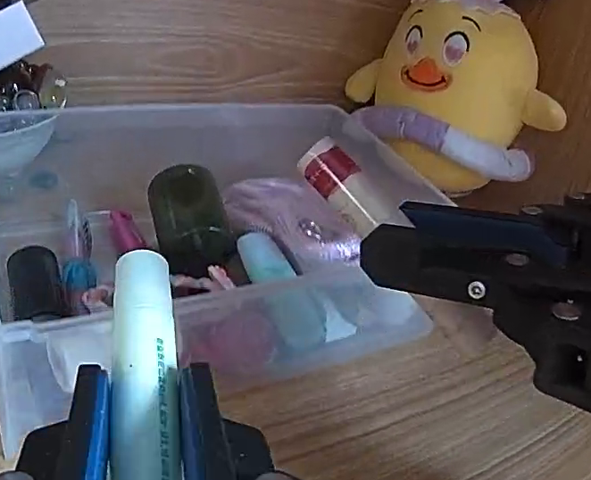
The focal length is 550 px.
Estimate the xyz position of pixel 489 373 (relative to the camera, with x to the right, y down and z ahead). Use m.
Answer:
(0.123, 0.079, 0.318)

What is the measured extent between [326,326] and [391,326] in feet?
0.190

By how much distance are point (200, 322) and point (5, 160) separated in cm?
16.3

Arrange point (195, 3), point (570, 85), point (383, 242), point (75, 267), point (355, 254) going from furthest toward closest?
point (570, 85) → point (195, 3) → point (355, 254) → point (75, 267) → point (383, 242)

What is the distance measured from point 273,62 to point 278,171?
5.36 inches

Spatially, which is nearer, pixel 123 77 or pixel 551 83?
pixel 123 77

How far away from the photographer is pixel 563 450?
283mm

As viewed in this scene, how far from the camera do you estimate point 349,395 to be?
272mm

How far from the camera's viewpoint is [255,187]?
32.5 cm

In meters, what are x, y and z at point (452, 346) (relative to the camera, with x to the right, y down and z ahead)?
(0.099, 0.064, 0.326)

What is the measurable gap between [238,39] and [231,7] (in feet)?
0.098

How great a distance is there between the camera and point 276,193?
31.7cm

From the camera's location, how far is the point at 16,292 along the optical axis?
8.75 inches

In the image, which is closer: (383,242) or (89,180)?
(383,242)

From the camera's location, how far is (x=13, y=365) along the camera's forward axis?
153 millimetres

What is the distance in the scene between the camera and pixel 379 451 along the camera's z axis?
24.9 centimetres

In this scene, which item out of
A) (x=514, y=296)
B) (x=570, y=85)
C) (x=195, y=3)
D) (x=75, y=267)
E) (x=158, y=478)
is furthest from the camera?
(x=570, y=85)

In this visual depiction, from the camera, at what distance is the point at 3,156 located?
26.6 cm

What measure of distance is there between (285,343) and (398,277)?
0.095 meters

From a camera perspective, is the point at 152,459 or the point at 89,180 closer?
the point at 152,459

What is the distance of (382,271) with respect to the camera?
0.159 m

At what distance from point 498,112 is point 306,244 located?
9.26 inches

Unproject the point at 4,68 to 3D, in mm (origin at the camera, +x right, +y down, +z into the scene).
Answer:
(-180, -112, 302)
